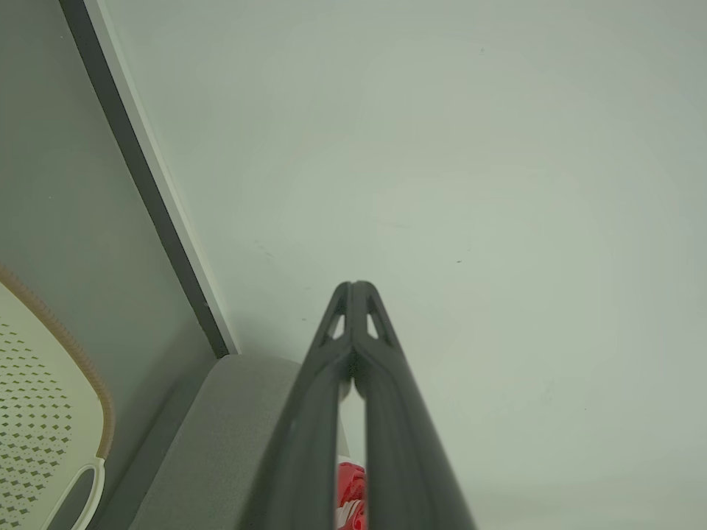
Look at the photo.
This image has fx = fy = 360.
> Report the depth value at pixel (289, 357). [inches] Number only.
33.6
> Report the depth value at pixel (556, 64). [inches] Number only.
20.2
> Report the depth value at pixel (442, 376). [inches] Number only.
34.1
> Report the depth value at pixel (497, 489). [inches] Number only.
40.4
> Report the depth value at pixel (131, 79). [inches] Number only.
21.7
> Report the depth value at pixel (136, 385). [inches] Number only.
25.6
